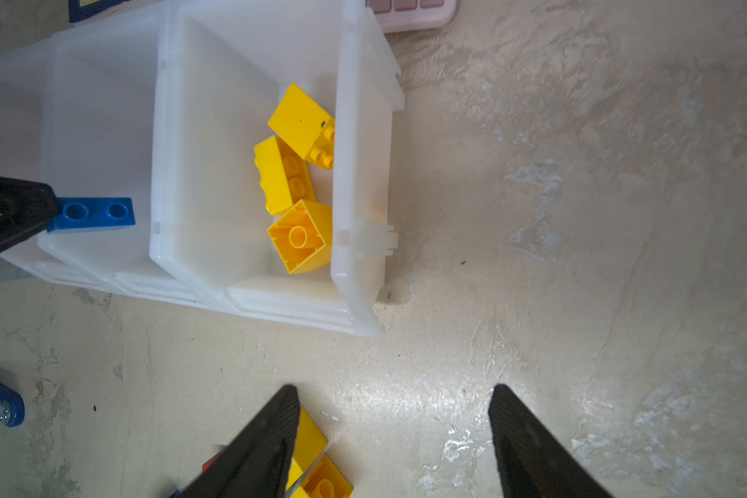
The small yellow lego at (300, 121) doesn't move. Which direction in the frame, up or down, does the pink calculator have to travel to reach it?
=> down
Does the pink calculator appear to the left or to the right of the end white plastic bin at (239, 47) in the frame?
=> right
Must the small yellow lego at (300, 121) travel right to line up horizontally with the gripper, which stays where it is? Write 1 for yes and 0 for no.
=> 1
